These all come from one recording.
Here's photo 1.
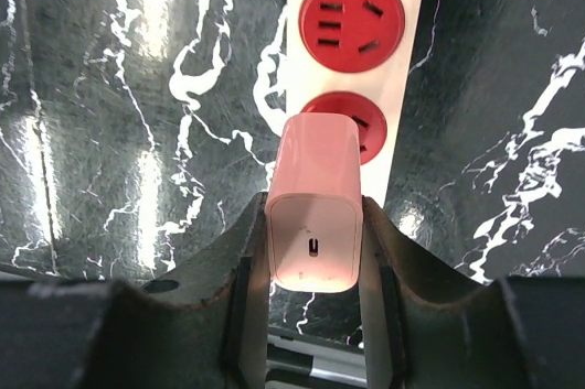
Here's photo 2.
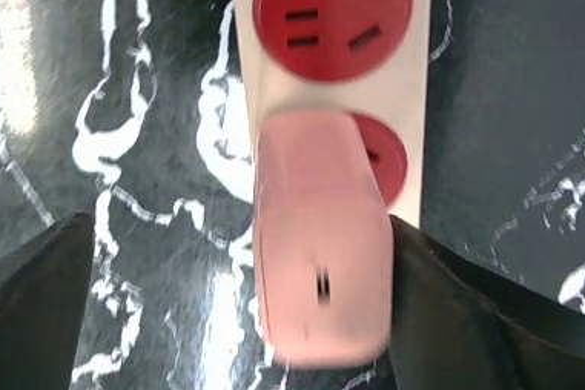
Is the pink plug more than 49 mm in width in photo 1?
No
